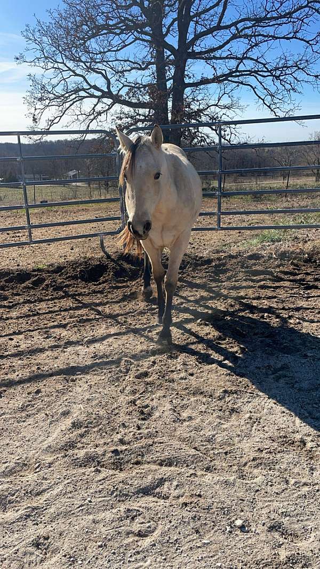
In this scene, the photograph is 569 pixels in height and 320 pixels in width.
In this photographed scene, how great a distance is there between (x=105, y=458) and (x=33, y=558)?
622 millimetres

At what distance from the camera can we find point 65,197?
19.0m

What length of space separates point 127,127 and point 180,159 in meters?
8.51

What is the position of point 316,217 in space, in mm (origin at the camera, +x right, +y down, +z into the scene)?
(3689, -1584, 8648)

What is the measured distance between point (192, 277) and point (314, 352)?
2601mm

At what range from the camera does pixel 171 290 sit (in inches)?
154

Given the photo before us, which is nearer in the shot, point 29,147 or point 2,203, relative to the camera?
point 29,147

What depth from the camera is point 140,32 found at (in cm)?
1212

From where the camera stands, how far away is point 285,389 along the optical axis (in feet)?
9.11

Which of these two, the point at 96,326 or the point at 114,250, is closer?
the point at 96,326

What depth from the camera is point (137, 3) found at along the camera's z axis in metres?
11.5

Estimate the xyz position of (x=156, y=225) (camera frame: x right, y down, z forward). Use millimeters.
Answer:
(-41, -614, 3805)

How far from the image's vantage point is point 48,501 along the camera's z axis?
187 centimetres

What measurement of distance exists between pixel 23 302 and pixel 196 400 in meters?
3.03

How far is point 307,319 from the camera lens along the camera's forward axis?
3.95 metres

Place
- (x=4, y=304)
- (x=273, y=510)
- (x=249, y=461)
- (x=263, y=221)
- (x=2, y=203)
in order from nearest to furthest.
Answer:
(x=273, y=510) < (x=249, y=461) < (x=4, y=304) < (x=263, y=221) < (x=2, y=203)

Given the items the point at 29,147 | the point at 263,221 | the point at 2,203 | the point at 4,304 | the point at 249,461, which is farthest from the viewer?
the point at 2,203

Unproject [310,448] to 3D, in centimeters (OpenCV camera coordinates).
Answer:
(90, 98, 219)

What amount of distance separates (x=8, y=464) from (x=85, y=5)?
13512 millimetres

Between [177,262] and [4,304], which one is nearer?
[177,262]

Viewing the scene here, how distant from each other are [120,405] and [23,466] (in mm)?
737

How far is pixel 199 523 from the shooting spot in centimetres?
171

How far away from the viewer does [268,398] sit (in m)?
2.67
